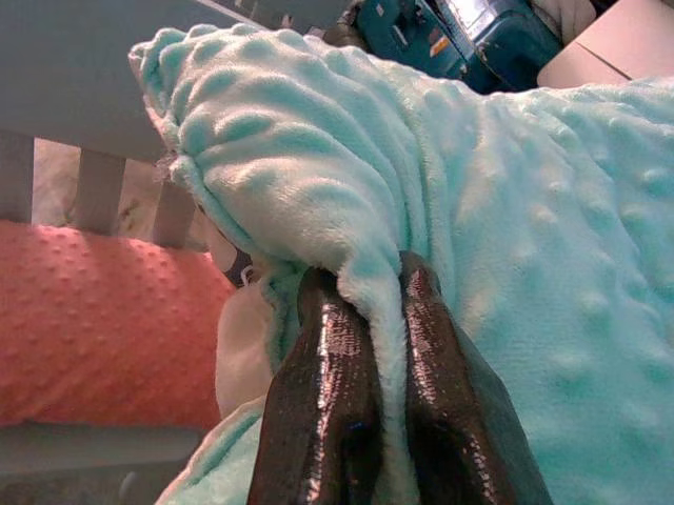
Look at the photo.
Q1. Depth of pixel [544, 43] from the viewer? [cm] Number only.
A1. 78.4

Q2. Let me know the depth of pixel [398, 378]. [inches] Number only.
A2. 2.5

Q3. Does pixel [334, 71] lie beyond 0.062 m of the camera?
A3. Yes.

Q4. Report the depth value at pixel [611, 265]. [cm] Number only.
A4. 12.3

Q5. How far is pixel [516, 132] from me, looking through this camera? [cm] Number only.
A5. 15.3

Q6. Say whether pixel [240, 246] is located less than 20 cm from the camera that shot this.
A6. Yes.

